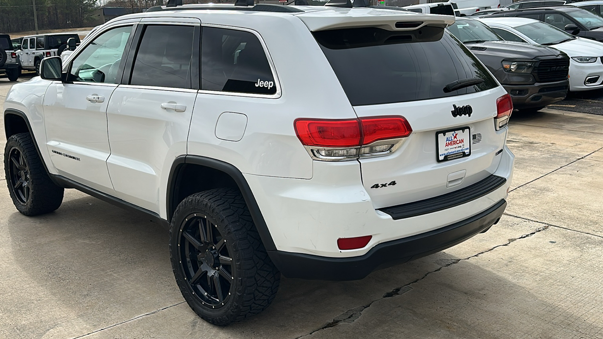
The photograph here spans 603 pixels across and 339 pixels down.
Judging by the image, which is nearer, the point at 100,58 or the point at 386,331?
the point at 386,331

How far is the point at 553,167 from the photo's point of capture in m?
6.85

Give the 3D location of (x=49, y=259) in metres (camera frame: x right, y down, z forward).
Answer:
(-1.89, 0.67, 4.32)

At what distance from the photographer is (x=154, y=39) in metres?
3.81

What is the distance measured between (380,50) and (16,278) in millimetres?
2896

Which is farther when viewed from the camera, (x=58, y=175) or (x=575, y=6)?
(x=575, y=6)

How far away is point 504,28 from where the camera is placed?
11375mm

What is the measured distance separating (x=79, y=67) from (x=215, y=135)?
6.25 feet

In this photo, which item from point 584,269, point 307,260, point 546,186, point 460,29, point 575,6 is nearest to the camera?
point 307,260

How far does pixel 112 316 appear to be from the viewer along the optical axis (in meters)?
3.46

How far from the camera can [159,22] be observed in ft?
12.5

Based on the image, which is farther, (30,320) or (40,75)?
(40,75)

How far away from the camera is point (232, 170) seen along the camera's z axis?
3053mm

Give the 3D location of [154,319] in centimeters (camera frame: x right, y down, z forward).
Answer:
(-87, 88, 343)

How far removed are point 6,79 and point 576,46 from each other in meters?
21.4

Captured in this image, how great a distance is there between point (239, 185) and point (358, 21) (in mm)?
1054

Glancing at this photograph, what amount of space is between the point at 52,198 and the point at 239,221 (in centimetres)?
287

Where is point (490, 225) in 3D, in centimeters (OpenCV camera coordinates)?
(113, 33, 355)

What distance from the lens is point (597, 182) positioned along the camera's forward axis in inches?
243

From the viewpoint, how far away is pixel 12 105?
5.18 m

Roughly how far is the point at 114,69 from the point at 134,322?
178 cm

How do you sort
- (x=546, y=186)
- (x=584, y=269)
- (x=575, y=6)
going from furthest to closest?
(x=575, y=6)
(x=546, y=186)
(x=584, y=269)

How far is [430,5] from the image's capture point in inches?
484
